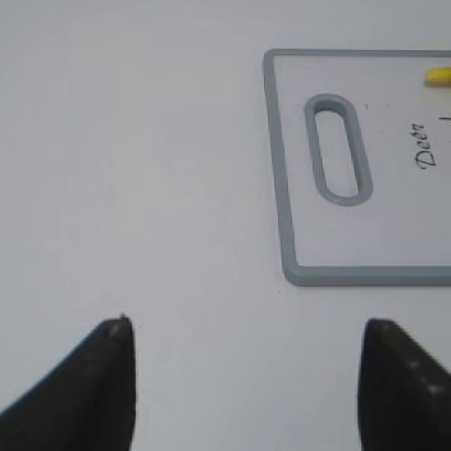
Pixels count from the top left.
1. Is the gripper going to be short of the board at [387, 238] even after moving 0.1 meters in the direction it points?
yes
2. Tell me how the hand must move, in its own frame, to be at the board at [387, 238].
right: 3.7 inches, down: 3.8 inches, forward: 10.9 inches
